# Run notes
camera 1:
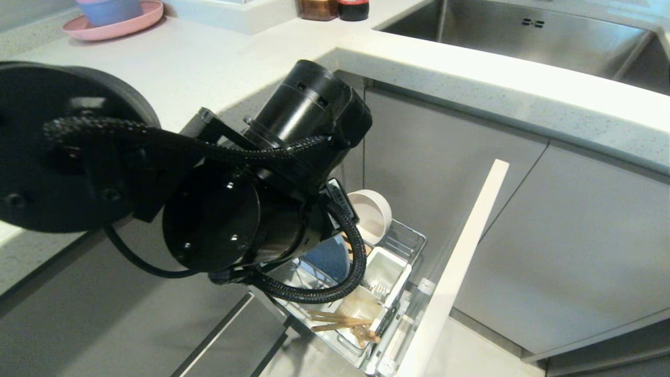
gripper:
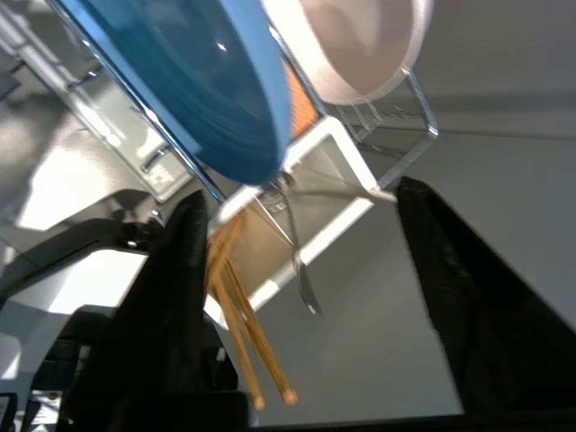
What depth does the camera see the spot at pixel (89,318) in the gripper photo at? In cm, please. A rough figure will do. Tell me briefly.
About 60 cm.
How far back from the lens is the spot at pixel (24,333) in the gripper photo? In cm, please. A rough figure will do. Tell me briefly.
Around 57 cm.
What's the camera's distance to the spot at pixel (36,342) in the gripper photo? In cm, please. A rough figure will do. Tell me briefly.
Maybe 57 cm.
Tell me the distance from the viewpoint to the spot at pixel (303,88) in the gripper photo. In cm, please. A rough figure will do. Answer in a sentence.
I'd estimate 28 cm.
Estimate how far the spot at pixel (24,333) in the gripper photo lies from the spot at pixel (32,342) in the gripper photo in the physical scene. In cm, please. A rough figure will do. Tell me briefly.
About 2 cm, straight-line.
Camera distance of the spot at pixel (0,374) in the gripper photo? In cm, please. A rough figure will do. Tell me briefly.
57 cm.
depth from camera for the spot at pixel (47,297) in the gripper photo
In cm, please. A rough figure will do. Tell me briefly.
56 cm, roughly.
